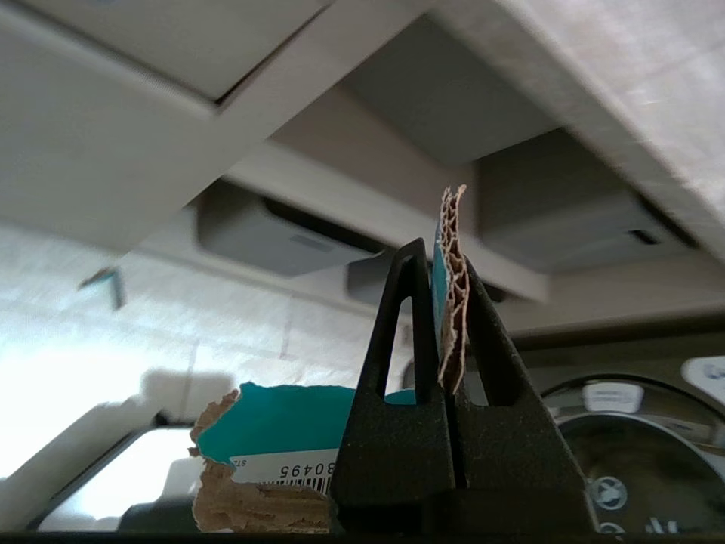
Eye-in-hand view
- pixel (x=633, y=88) range from camera: 40 centimeters
- est. distance pixel (x=3, y=340) to pixel (x=285, y=51): 73 centimeters
- distance pixel (x=633, y=88) to pixel (x=147, y=185): 56 centimeters
- pixel (x=701, y=118) to pixel (x=332, y=180) straight line: 47 centimeters
- pixel (x=701, y=118) observed depth: 51 centimeters
- depth to pixel (x=285, y=51): 39 centimeters
- range to pixel (x=3, y=340): 82 centimeters
- pixel (x=332, y=180) depth: 74 centimeters
